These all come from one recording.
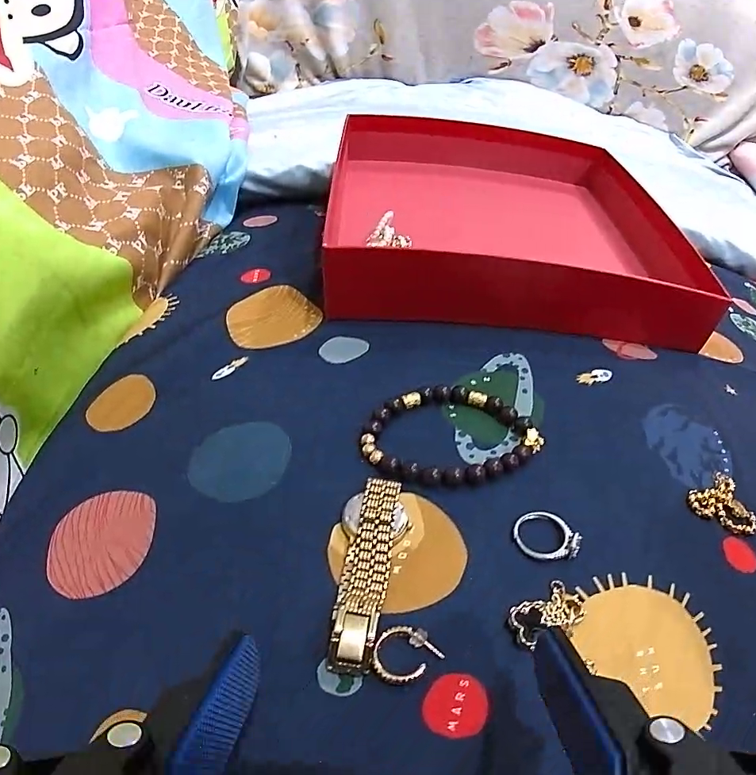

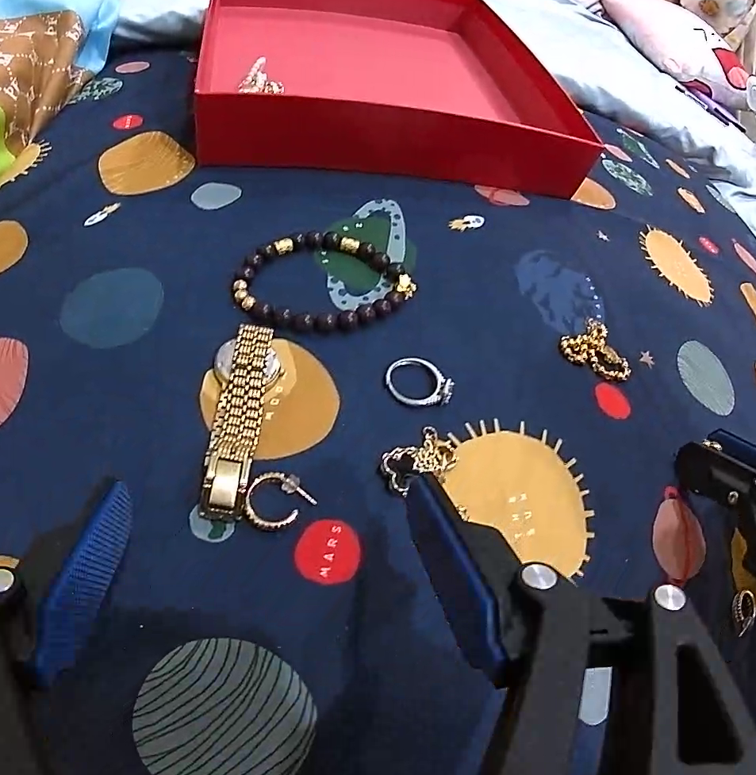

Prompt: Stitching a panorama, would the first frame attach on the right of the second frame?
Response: No

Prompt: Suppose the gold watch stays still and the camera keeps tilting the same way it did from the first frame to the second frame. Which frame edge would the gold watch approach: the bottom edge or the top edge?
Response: The top edge

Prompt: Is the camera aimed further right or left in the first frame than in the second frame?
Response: Left

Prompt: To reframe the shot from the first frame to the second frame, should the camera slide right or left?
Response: Right

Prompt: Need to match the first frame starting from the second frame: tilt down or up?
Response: Up

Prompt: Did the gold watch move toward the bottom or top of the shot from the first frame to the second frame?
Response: Top

